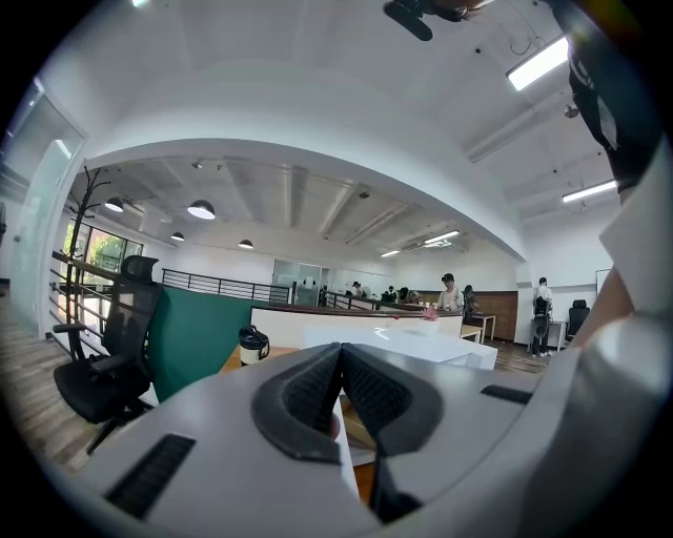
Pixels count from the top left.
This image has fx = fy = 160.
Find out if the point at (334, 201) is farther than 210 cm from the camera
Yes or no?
Yes.

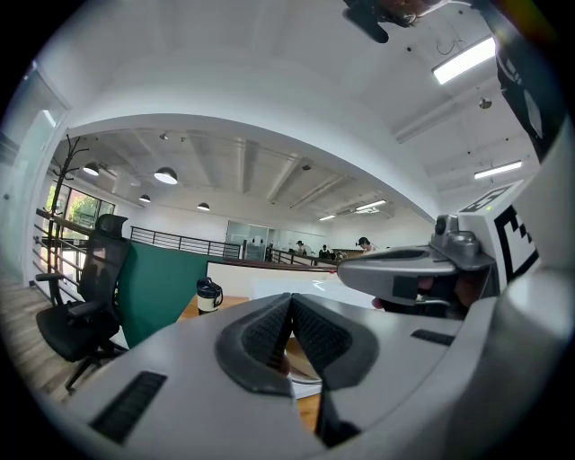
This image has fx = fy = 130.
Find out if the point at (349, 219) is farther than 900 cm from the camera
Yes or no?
No.

